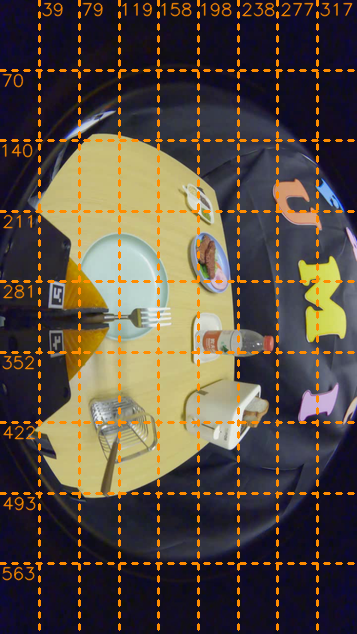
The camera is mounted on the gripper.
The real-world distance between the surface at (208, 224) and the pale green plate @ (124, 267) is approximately 442 millimetres.
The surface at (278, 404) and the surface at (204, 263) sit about 694 millimetres from each other.
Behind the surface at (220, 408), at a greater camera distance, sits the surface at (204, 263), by 149 millimetres.
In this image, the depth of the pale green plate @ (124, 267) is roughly 286 millimetres.
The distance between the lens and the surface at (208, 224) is 522 millimetres.
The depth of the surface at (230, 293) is 598 millimetres.
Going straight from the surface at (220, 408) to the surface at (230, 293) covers 446 millimetres.
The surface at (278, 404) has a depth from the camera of 485 millimetres.
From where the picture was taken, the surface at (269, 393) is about 531 millimetres away.
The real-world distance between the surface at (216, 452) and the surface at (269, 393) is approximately 501 millimetres.
